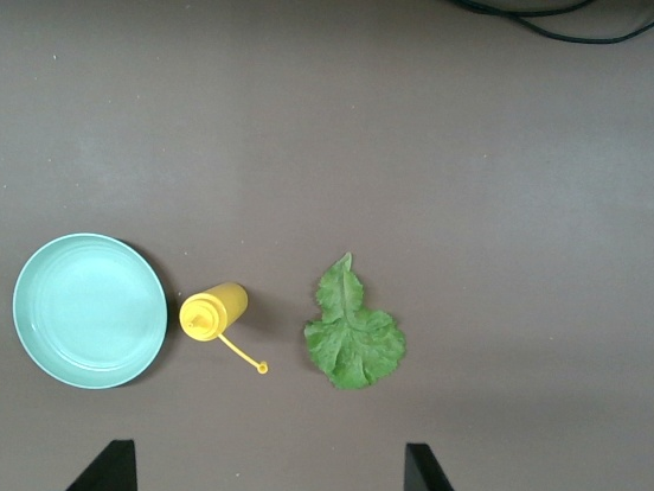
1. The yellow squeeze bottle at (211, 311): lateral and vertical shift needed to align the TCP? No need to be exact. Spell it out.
Three inches to the left / zero inches up
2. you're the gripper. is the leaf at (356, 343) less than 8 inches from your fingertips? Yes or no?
No
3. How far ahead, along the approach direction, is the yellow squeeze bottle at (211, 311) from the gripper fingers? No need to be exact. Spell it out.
Eleven inches
